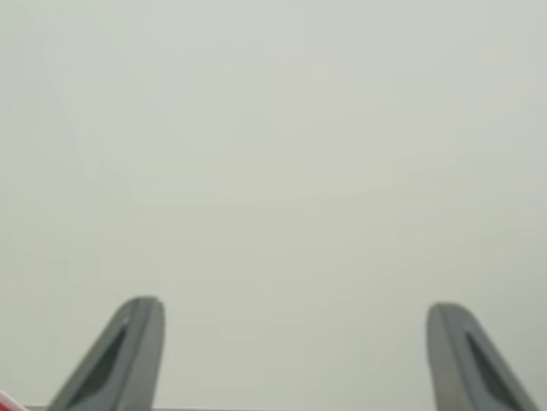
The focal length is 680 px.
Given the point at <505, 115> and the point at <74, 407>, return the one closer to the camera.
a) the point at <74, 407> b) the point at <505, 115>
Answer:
a
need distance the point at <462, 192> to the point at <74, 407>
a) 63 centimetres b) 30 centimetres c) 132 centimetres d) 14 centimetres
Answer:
a
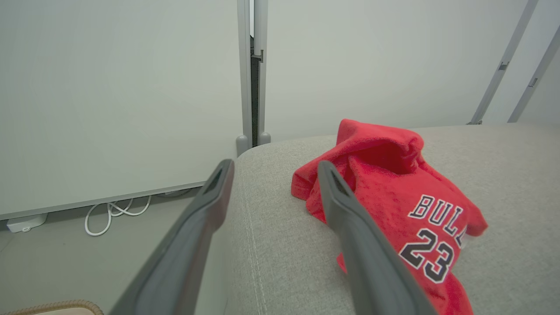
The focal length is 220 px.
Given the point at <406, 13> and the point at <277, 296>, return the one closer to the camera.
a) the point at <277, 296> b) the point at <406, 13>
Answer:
a
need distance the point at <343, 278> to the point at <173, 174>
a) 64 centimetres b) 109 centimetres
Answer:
a
